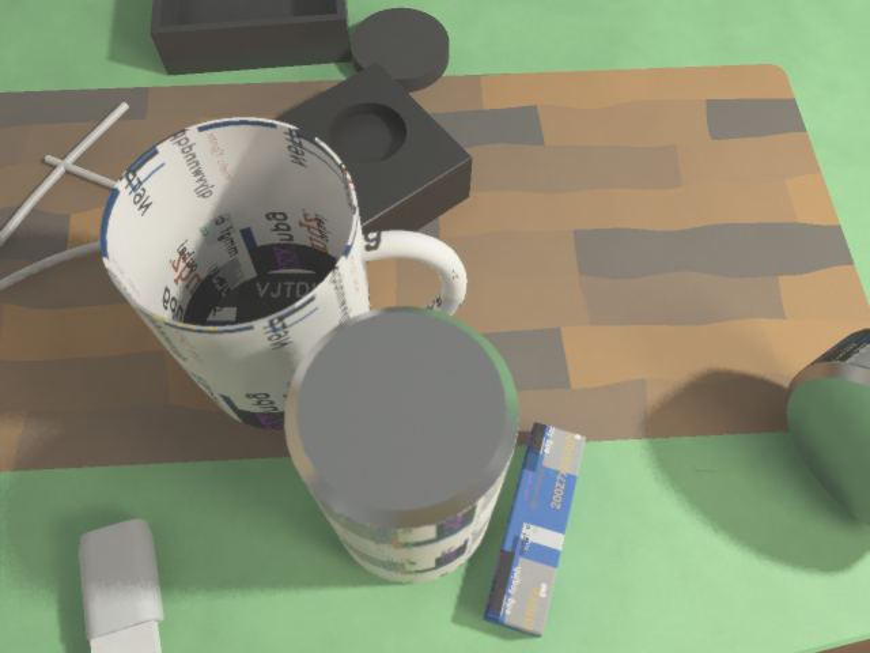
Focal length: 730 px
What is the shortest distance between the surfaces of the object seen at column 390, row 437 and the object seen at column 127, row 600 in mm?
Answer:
73
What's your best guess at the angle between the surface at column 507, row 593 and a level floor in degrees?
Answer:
0
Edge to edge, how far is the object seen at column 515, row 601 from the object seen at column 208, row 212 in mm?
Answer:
58
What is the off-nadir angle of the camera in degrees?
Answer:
26
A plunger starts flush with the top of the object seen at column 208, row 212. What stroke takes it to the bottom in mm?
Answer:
103
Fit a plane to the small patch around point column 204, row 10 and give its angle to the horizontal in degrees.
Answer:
0
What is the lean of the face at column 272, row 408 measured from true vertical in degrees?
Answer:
2
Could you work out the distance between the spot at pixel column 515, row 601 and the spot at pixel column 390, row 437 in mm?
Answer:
121
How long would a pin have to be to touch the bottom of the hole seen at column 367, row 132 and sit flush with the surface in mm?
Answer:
8
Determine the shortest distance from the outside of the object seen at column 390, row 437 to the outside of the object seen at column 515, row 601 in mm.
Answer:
8
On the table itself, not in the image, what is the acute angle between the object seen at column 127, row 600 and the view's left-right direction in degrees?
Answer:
73
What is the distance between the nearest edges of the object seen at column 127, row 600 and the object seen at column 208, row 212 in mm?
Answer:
54
